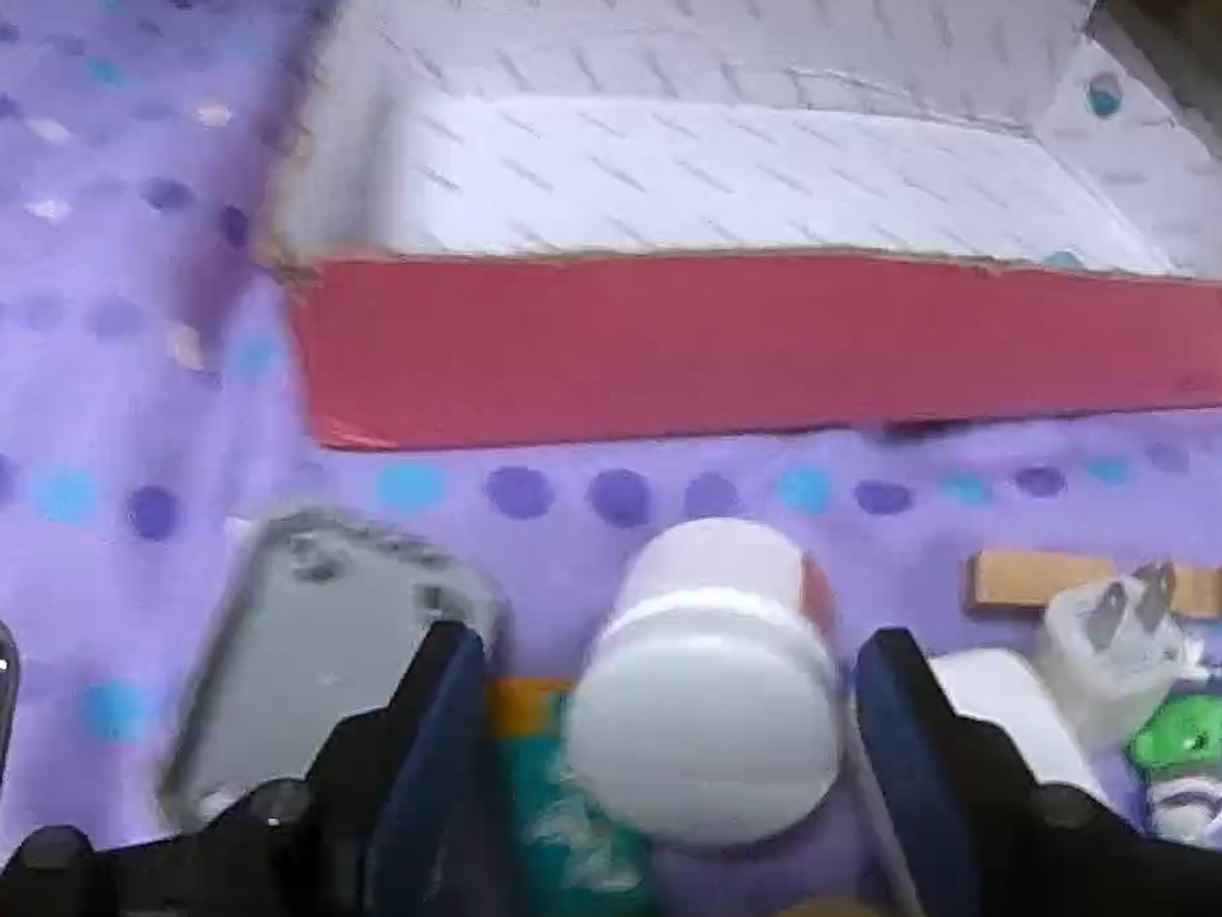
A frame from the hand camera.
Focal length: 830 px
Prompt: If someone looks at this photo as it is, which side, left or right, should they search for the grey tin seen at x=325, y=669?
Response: left

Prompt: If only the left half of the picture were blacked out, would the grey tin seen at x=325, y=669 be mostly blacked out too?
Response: yes

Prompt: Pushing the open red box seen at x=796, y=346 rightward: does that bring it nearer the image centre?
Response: no

